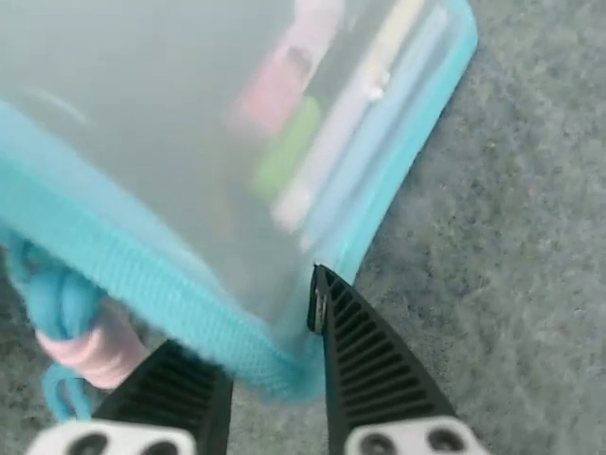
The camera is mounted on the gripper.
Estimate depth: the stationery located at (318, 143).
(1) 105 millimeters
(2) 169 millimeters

(2)

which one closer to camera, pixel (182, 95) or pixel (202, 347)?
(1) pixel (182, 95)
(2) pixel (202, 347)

(2)

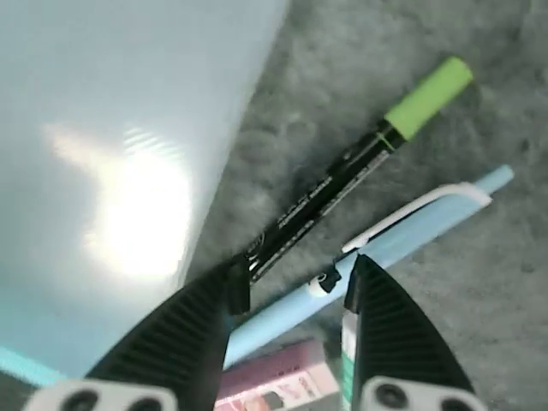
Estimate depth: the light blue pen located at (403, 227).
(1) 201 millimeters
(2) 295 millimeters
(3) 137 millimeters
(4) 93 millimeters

(3)

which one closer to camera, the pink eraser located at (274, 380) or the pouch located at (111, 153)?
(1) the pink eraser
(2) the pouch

(2)

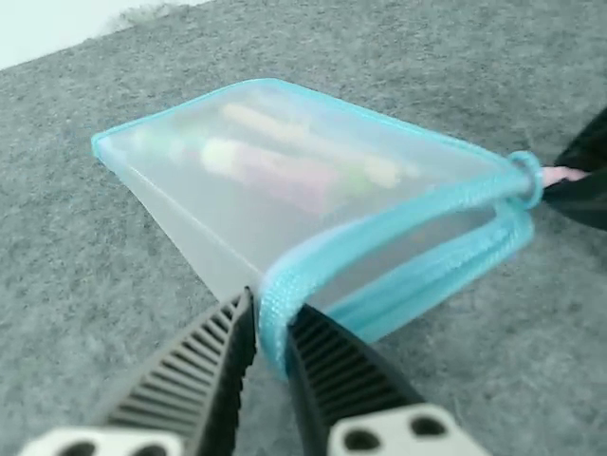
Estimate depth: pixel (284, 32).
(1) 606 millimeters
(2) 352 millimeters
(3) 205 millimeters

(2)

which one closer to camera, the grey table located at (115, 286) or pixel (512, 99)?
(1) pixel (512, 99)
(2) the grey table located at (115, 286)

(2)

